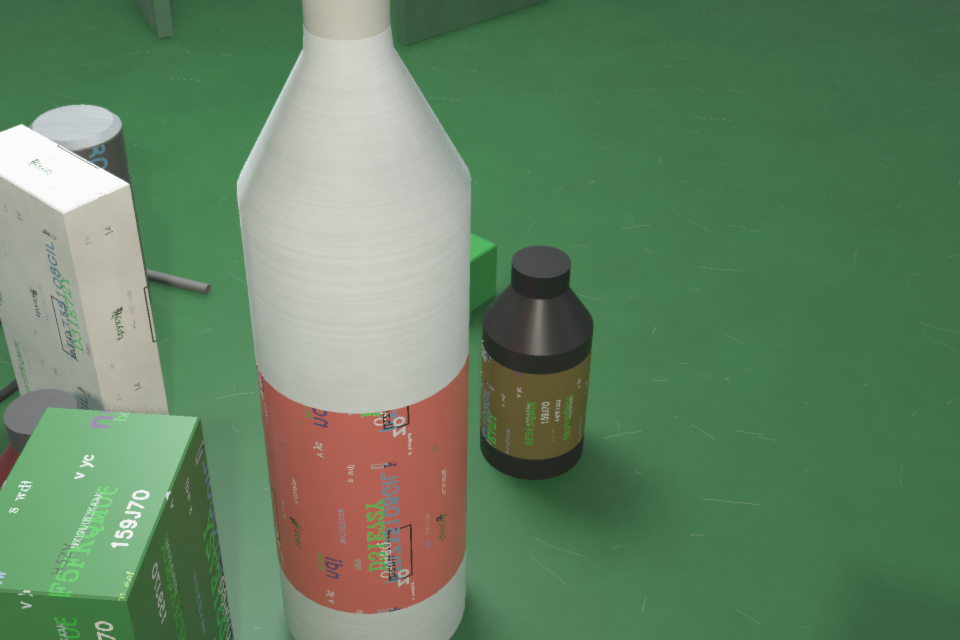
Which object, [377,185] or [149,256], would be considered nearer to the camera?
[377,185]

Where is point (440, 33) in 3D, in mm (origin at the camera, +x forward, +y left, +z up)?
(1152, 37, 266)

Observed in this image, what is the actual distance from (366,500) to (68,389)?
23.4 cm

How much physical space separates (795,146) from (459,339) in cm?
58.3

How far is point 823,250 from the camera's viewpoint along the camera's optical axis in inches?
34.15

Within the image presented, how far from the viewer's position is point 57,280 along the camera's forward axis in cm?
60.8

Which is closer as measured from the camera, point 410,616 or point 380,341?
point 380,341

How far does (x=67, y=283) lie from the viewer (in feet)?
1.98

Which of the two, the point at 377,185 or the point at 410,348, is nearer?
the point at 377,185

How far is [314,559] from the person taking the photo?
53.4 cm

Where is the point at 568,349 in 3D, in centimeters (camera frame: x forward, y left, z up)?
(62.8, -4.5, -1.5)

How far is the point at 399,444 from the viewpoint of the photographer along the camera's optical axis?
0.49 m

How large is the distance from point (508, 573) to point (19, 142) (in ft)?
1.07

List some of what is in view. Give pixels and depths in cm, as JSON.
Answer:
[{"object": "bottle", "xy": [535, 369], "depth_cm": 63.0}]

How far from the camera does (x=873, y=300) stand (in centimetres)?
81.9

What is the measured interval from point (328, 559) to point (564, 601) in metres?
0.14

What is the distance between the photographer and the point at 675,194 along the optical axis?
0.93 m

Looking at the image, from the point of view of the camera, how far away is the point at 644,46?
1.15 meters
